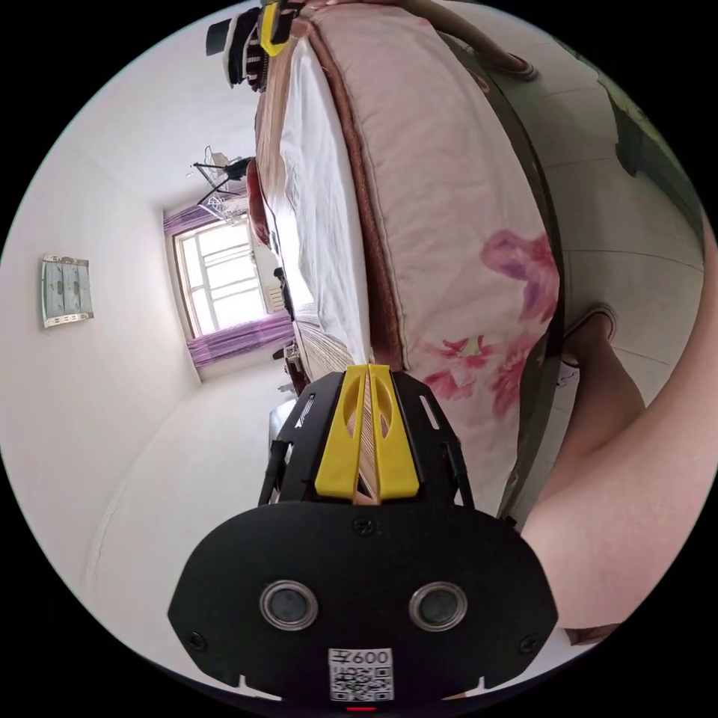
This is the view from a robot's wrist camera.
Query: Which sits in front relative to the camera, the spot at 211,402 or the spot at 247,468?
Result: The spot at 247,468
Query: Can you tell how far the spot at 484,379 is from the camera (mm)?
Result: ~243 mm
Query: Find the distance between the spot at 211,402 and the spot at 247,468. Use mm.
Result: ~2071 mm
